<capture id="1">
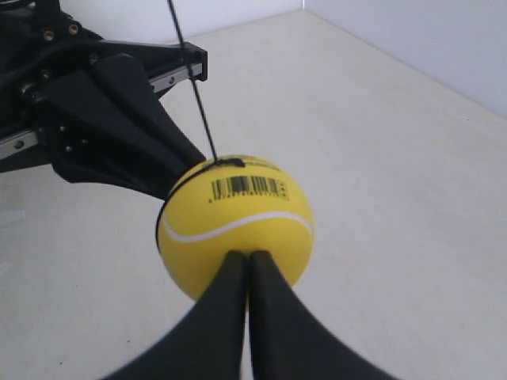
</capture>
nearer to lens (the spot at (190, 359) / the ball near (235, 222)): the spot at (190, 359)
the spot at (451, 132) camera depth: 488mm
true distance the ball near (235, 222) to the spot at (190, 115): 465mm
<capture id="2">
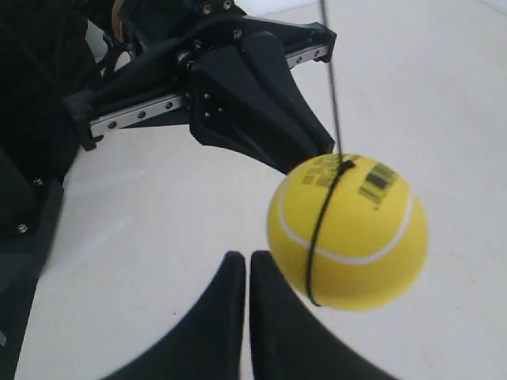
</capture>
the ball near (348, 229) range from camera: 125mm
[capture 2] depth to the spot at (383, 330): 298mm
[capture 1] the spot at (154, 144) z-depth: 172mm
